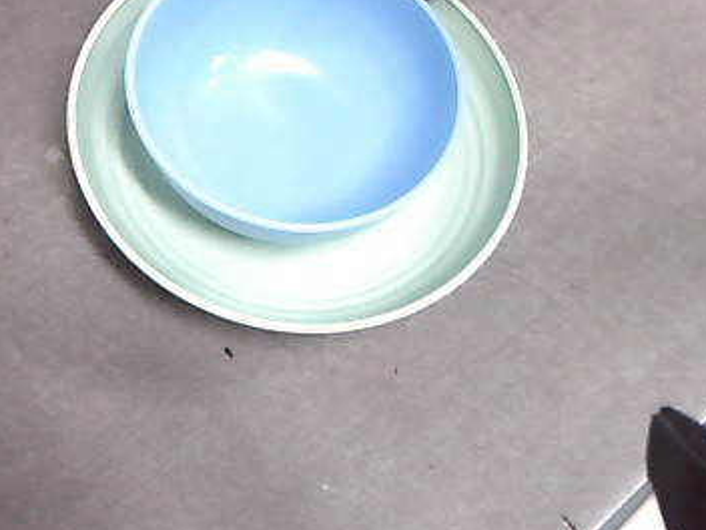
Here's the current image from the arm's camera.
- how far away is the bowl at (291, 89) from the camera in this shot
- about 45.6cm
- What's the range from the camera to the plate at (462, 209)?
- about 44.3cm
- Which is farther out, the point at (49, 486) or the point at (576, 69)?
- the point at (576, 69)
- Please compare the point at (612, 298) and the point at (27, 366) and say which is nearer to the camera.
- the point at (27, 366)
